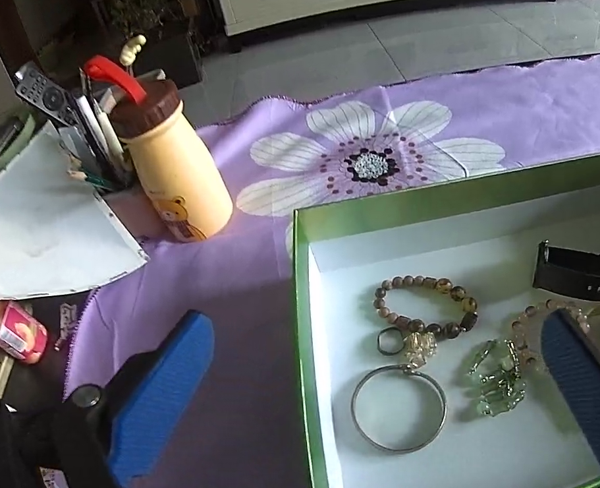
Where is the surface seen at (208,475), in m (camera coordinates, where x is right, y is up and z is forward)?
(-0.068, -0.156, 0.238)

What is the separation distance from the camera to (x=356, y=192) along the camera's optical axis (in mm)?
367

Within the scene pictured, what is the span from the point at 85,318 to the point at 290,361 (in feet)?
0.670

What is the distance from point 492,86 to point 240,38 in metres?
1.531

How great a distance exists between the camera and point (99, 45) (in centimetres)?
241.9

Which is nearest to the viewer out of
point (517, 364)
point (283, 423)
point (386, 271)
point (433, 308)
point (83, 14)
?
point (517, 364)

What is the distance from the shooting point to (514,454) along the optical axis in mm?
197

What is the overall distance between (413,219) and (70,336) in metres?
0.328

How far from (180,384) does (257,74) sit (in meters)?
1.575

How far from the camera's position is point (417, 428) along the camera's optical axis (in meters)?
0.226

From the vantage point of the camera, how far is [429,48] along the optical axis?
1.376 metres

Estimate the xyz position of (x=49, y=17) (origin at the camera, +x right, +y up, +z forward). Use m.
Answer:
(-2.021, 1.588, 2.303)

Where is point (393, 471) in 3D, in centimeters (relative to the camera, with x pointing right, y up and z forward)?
(4.9, -13.9, 21.3)

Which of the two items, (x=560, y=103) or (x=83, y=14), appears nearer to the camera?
(x=560, y=103)

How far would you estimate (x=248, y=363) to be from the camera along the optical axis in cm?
28.6

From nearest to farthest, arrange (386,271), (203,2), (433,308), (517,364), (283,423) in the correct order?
(517,364), (283,423), (433,308), (386,271), (203,2)

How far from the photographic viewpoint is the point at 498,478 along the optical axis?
7.52 inches

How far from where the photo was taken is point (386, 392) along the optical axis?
247 millimetres

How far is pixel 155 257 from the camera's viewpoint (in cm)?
37.3

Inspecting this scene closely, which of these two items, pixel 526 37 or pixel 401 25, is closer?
pixel 526 37

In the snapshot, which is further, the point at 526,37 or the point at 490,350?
the point at 526,37

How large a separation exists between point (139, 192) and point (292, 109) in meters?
0.219

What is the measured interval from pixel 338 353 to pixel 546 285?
14.9 cm
